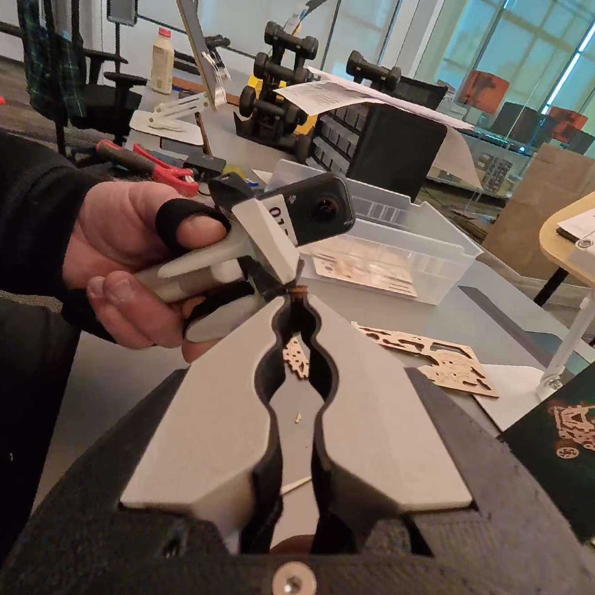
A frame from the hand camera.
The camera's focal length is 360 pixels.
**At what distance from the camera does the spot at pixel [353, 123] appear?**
0.74 meters.

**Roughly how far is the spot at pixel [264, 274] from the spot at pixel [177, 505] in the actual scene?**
0.16 meters.

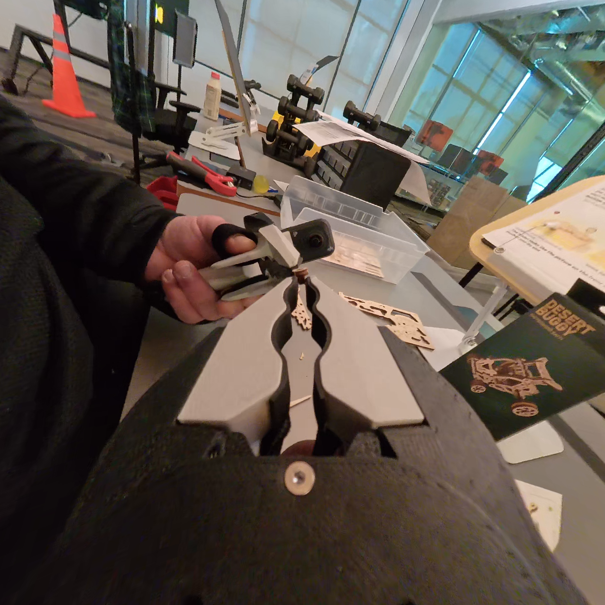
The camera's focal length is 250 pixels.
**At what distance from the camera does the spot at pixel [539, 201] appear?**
0.40 meters.

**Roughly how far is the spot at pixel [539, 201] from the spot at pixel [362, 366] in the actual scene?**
0.51 meters.

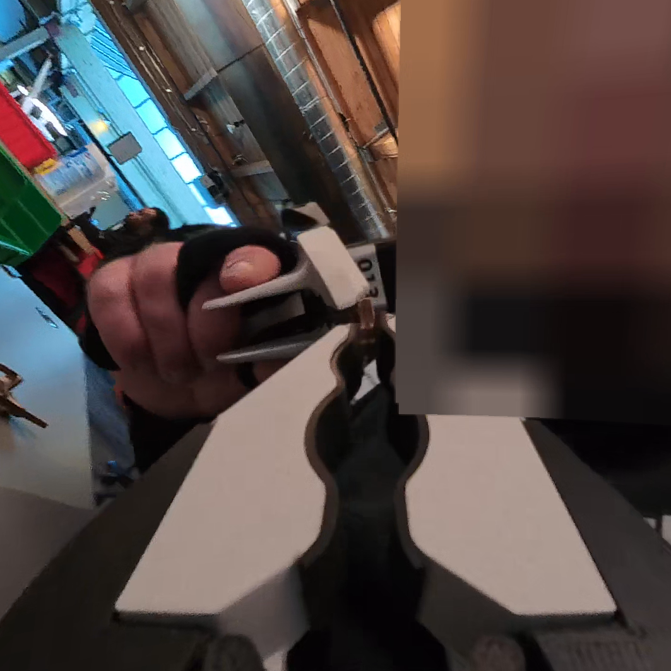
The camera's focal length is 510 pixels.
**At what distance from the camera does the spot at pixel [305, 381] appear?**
0.11 meters.

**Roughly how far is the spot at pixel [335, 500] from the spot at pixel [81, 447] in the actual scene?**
0.40 meters.

